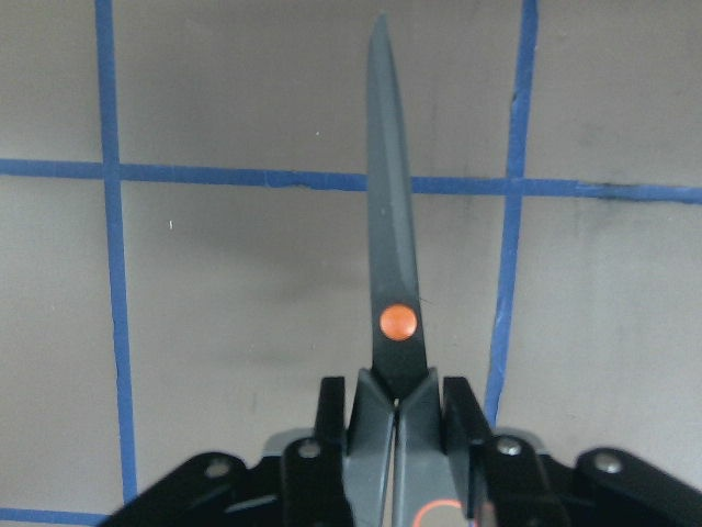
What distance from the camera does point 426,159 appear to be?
0.291 metres

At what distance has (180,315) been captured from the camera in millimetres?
310

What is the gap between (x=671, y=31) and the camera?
0.279 meters

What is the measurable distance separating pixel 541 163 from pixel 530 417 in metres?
0.155

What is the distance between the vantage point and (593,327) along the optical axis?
30.3 centimetres

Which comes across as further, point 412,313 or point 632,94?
point 632,94

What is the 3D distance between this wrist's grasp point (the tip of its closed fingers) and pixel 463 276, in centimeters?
16.0

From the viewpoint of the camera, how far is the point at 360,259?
302 millimetres

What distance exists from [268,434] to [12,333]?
17.0 cm

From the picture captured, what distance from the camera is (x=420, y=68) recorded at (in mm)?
283

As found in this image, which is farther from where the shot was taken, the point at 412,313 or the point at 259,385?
the point at 259,385

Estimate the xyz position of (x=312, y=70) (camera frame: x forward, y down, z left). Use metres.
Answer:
(0.284, -0.107, 0.025)

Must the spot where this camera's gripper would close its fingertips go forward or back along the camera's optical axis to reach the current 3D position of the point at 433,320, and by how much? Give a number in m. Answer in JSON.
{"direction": "forward", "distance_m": 0.148}

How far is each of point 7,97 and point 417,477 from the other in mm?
307

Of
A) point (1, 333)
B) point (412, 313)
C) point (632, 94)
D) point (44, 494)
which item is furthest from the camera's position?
point (44, 494)

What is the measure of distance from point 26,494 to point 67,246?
0.173 metres

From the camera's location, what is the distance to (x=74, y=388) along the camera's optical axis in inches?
12.53

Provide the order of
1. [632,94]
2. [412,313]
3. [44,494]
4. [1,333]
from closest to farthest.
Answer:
[412,313]
[632,94]
[1,333]
[44,494]

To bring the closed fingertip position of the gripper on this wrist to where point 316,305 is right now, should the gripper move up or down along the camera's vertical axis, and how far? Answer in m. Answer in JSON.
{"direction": "up", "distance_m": 0.032}

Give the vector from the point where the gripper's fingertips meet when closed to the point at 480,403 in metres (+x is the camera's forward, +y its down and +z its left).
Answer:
(0.156, 0.030, -0.066)

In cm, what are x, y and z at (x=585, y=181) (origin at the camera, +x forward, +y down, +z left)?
(29.1, -4.6, -13.2)

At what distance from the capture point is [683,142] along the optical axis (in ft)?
0.944

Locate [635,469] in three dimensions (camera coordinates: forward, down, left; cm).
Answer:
(10.5, 4.3, -5.8)

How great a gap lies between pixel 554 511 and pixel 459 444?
0.155 ft

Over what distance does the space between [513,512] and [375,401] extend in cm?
6.3

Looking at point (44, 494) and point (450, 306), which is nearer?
point (450, 306)

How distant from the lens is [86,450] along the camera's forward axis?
1.067 feet
